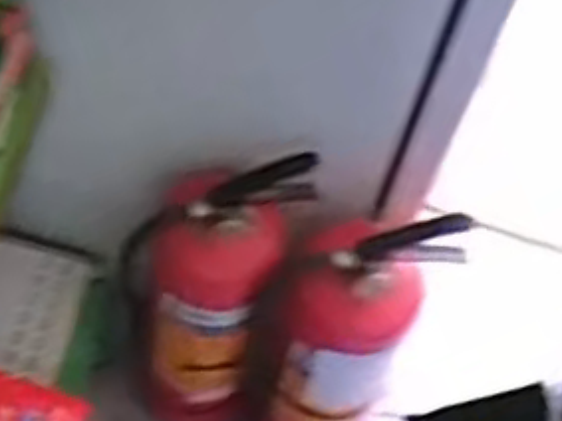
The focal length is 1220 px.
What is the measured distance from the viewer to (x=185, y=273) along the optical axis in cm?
115.5

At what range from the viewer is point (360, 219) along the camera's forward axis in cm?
118.2

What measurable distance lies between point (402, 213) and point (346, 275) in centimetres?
8.6

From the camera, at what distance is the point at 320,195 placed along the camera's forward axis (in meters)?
1.157

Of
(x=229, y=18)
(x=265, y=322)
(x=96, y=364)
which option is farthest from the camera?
(x=96, y=364)

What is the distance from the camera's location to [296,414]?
1357mm

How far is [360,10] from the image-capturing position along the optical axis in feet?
3.541

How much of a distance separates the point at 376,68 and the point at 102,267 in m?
0.479

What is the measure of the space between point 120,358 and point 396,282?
46.1 centimetres

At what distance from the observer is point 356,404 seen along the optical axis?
4.300ft

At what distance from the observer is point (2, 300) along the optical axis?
4.443ft

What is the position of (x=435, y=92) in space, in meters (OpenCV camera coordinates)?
(0.135, -0.104, 1.084)

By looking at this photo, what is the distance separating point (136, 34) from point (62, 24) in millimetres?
75

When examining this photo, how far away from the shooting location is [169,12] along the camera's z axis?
3.603 feet

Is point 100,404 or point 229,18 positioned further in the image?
point 100,404

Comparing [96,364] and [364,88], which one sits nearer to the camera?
[364,88]

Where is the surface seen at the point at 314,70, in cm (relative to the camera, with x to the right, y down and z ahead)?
(3.1, -13.1, 114.4)

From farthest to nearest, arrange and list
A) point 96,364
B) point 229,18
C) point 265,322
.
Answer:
point 96,364, point 265,322, point 229,18

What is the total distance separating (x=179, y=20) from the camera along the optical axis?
1110mm

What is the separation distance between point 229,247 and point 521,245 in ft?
1.340

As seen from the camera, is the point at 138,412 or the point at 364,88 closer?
the point at 364,88

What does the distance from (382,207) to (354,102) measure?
105 mm

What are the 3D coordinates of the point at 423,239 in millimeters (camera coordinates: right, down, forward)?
(128, 26, 1123)
